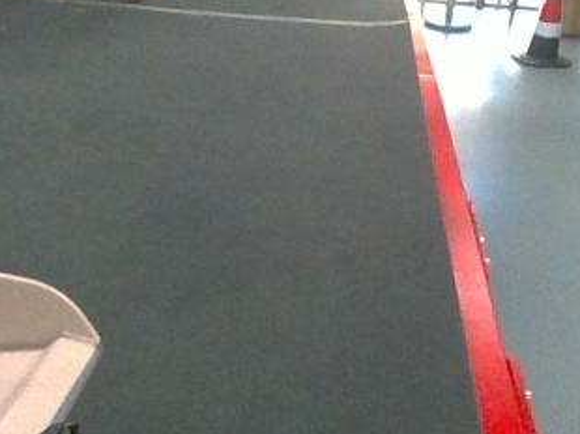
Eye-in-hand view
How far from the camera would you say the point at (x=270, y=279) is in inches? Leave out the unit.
26.2

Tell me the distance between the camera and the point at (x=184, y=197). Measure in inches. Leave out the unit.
31.5

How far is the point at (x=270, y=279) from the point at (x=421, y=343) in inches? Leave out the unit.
5.9

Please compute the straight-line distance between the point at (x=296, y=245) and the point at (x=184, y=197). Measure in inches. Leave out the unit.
5.9

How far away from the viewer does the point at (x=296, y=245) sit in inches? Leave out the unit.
28.4

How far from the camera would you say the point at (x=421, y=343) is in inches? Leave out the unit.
23.1

